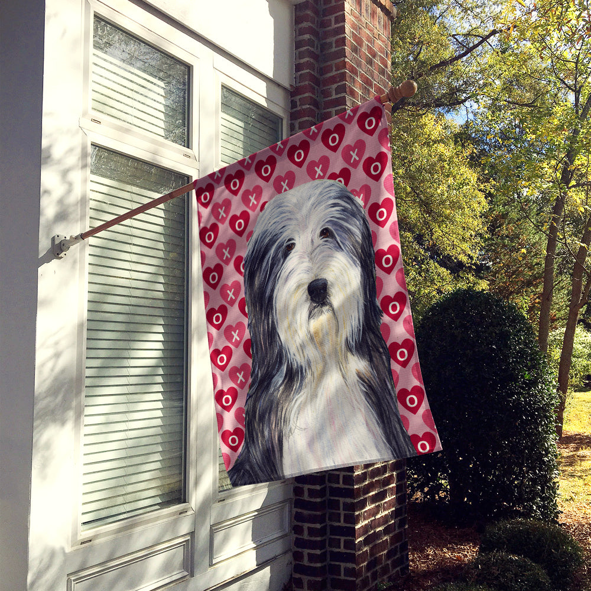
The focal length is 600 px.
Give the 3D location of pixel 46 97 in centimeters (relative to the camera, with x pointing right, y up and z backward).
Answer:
(-120, 95, -286)

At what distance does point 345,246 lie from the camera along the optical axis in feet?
8.09

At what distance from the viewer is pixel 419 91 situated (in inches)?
458

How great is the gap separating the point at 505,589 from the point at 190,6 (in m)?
4.31

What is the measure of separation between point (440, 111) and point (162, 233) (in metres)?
11.3

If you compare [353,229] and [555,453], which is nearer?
[353,229]

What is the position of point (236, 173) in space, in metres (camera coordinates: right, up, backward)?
(-0.26, 0.54, -2.66)

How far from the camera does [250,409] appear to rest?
2.59 meters

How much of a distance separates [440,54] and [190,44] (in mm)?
9107

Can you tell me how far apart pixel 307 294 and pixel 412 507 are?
15.9 ft

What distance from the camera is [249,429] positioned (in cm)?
259

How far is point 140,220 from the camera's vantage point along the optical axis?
3439 mm

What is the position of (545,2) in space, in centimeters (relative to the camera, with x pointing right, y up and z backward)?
(339, 397, -808)

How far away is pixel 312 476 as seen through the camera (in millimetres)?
4422

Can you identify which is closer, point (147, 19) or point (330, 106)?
point (147, 19)

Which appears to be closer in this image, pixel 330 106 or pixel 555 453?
pixel 330 106

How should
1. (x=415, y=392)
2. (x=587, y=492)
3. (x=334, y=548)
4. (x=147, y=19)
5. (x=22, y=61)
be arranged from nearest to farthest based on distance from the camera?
(x=415, y=392) → (x=22, y=61) → (x=147, y=19) → (x=334, y=548) → (x=587, y=492)

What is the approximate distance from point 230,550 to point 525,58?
863 centimetres

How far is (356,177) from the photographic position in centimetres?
244

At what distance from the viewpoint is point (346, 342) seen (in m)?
2.43

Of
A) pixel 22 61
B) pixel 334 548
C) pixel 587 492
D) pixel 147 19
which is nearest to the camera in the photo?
pixel 22 61

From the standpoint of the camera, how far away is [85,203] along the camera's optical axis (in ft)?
10.0

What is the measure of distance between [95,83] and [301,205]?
146 cm
